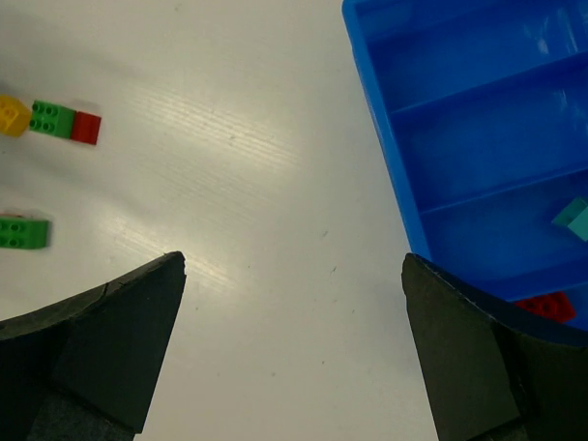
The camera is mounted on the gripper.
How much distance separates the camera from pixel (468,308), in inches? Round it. 3 in
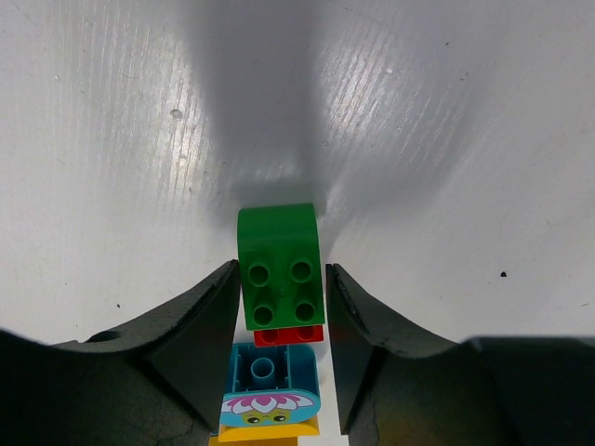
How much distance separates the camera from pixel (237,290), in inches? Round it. 5 in
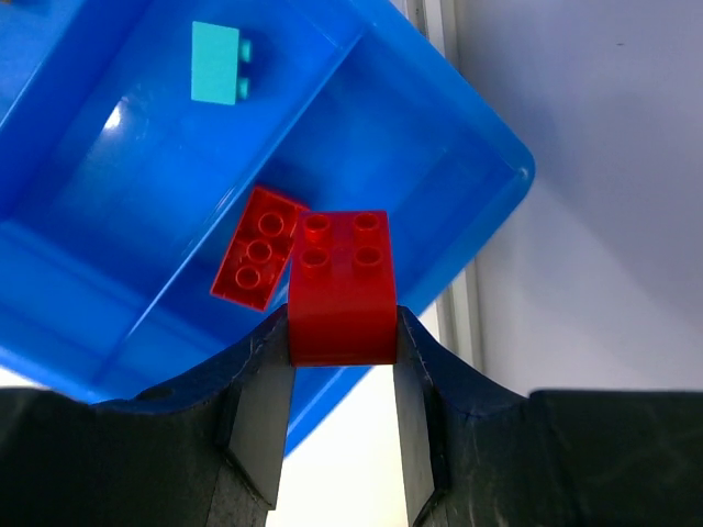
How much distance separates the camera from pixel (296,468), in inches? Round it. 13 in
